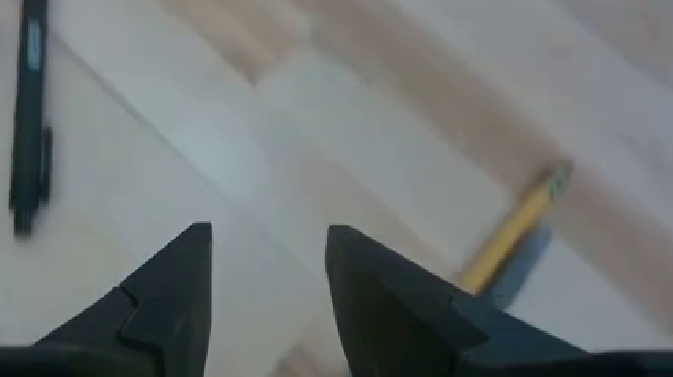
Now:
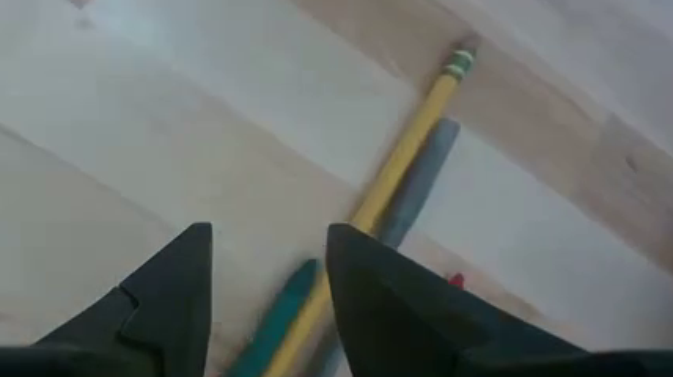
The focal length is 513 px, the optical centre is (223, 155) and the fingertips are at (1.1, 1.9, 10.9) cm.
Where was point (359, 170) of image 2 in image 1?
[459, 250]
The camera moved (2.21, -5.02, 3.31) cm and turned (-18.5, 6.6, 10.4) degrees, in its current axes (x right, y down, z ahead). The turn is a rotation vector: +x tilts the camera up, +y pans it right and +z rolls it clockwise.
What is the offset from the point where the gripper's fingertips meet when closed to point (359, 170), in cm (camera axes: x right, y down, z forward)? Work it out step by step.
Same point in image 1: (459, 250)
Lens distortion: small
Corrected for the turn = (459, 250) rotated by (18.5, -6.6, -10.4) degrees = (389, 46)
Shift in y = 46 − 170 = -124 px
Pixels from centre = 46 − 155 = -109 px
Depth = (focal length × move down − pixels from centre × move ahead) ÷ shift = (513 × (-5.02) − (-109) × 3.31) ÷ (-124) = (-2575.26 − (-360.79)) ÷ (-124) = -2214.47 ÷ (-124) = 17.9 cm
Right of the camera = (x − centre x) × depth ÷ focal length = (359 − 223) × 17.9 ÷ 513 = 4.7 cm
Down from the camera = (y − centre y) × depth ÷ focal length = (170 − 155) × 17.9 ÷ 513 = 0.5 cm
Offset = (right, down, depth) − fingertips = (4.7, 0.5, 17.9) − (1.1, 1.9, 10.9) = (3.6, -1.4, 7.0) cm
If I closed now, would that point be between the fingertips? no
